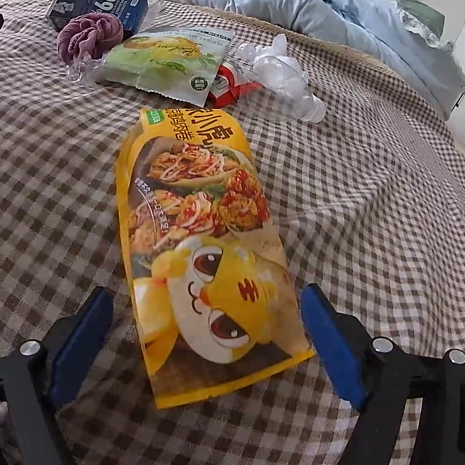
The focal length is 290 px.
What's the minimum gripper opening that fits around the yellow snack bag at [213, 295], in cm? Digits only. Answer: 6.9
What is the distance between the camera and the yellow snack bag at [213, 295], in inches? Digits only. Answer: 4.2
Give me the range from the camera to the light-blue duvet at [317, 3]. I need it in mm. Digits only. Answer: 493
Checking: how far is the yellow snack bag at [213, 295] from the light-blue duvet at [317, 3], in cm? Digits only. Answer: 68.0
